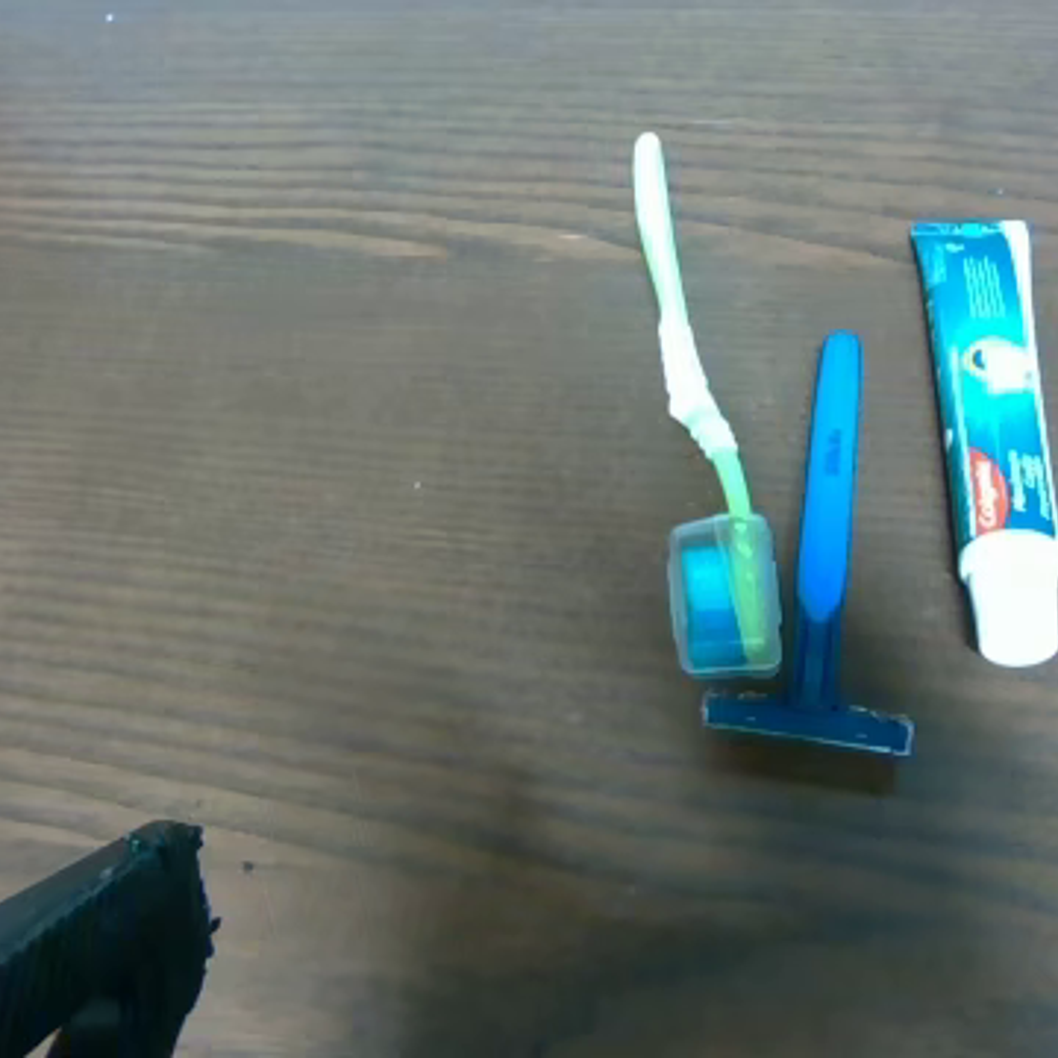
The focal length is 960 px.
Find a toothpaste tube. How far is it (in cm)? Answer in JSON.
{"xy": [971, 251], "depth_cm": 25.6}
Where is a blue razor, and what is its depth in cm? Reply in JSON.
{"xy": [800, 715], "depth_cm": 19.5}
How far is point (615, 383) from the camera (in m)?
0.259
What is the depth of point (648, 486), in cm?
24.0
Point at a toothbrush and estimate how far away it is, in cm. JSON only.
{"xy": [689, 398], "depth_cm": 25.1}
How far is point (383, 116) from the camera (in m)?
0.332
